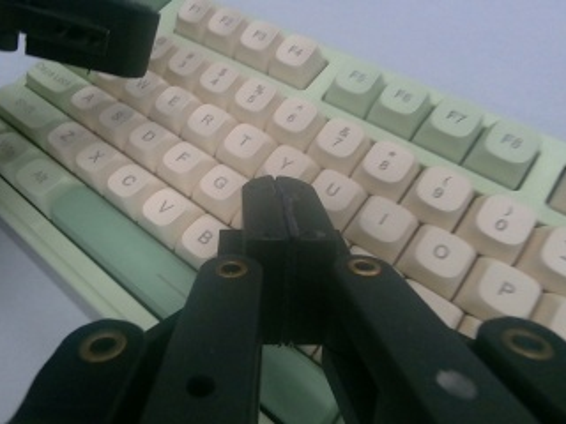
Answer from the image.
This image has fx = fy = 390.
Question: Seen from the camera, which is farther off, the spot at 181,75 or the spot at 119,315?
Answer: The spot at 181,75, I'd say.

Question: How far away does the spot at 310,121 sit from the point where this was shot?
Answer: Around 141 millimeters.

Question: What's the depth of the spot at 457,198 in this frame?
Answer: Somewhere near 124 millimeters.

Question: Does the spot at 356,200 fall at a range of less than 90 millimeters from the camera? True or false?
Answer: False.

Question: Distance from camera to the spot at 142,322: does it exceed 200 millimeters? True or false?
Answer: False.

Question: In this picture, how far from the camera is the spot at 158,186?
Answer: It's roughly 135 millimeters from the lens.

